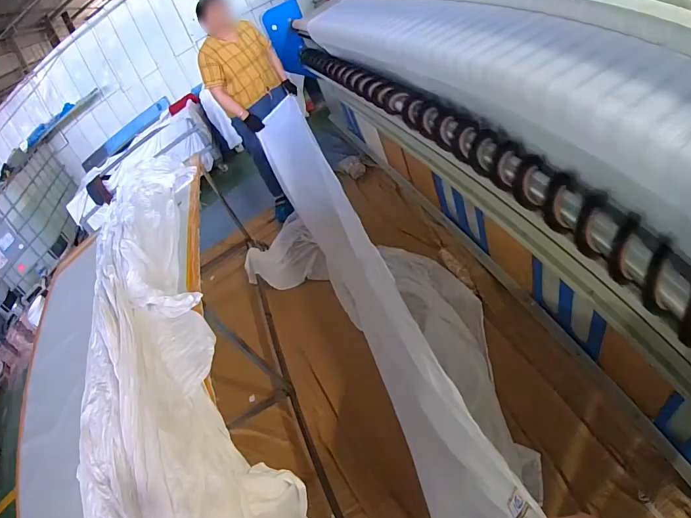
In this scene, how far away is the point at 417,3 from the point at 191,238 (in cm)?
128.0

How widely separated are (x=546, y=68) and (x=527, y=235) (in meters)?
0.754

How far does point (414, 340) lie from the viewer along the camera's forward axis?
4.033ft

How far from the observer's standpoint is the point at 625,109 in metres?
0.541

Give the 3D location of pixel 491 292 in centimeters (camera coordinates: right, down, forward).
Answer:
(66.1, 14.9, 175.1)

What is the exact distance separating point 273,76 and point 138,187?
3.753 ft

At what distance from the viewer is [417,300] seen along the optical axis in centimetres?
189.6

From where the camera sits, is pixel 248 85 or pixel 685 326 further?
pixel 248 85

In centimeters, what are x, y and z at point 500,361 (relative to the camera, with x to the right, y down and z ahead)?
(62.5, 41.5, 151.7)

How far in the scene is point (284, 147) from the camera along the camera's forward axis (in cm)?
247.1

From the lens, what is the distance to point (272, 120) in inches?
97.71

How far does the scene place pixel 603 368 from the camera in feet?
3.995

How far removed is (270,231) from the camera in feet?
9.181

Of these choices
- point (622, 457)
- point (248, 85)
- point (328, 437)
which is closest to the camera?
point (622, 457)

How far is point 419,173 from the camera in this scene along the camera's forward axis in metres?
2.155

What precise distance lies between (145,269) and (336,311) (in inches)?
45.47

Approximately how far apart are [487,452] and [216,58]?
243.5cm

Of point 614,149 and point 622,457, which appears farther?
point 622,457

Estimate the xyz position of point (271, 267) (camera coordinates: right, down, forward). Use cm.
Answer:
(-46.1, 4.3, 249.0)

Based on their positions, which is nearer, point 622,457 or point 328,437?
point 622,457

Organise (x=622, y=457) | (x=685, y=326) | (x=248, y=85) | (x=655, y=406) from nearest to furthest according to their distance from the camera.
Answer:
(x=685, y=326) < (x=655, y=406) < (x=622, y=457) < (x=248, y=85)

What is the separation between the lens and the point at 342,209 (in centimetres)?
204.3

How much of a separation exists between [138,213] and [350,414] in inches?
49.20
